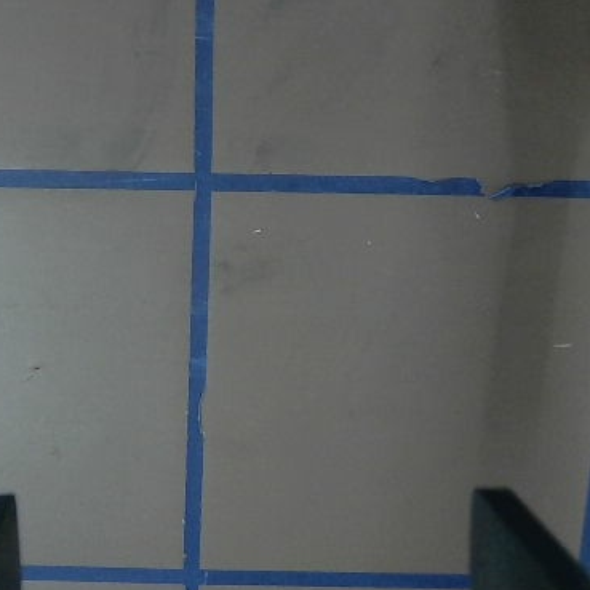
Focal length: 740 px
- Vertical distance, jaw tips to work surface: 10 inches.
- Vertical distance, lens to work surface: 16 inches.
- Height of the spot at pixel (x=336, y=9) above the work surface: 0 inches.
